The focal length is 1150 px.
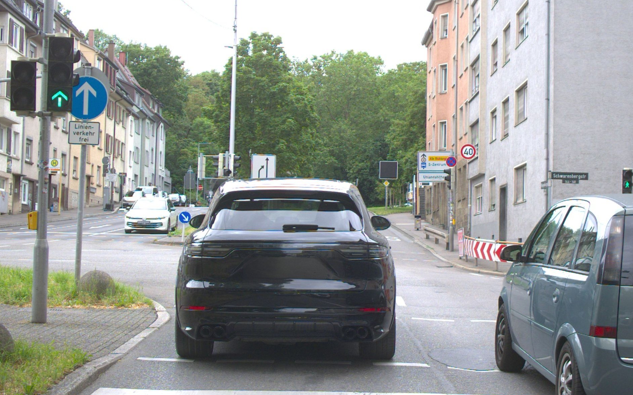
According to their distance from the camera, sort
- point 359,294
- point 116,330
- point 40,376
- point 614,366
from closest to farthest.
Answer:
point 614,366 → point 40,376 → point 359,294 → point 116,330

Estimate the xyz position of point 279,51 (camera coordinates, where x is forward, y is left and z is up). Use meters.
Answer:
(59.80, 1.94, 7.57)

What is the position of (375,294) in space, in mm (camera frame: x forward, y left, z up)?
(9485, -485, -797)

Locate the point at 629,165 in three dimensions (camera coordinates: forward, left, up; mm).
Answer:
(32967, -8975, 922)

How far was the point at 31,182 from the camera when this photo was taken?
69.2 meters

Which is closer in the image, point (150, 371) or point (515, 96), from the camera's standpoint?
point (150, 371)

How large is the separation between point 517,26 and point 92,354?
1372 inches

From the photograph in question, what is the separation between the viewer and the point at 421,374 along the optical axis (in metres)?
9.77

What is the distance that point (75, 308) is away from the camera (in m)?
14.2

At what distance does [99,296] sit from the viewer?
14.8 metres

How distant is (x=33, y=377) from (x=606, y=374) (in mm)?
4028

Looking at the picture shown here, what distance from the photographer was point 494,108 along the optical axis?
155 feet

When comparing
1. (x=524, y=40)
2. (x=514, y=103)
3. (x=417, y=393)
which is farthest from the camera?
(x=514, y=103)

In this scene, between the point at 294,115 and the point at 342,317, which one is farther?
the point at 294,115

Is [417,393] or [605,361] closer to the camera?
[605,361]

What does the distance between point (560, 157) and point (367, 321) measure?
25080 millimetres

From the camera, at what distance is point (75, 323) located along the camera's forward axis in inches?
496

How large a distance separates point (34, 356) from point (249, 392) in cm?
174

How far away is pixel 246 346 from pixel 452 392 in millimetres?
1750

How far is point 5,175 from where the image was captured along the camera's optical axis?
210 feet

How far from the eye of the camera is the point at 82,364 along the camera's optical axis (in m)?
9.05

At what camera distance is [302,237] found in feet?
31.0

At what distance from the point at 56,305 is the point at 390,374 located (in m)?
4.37
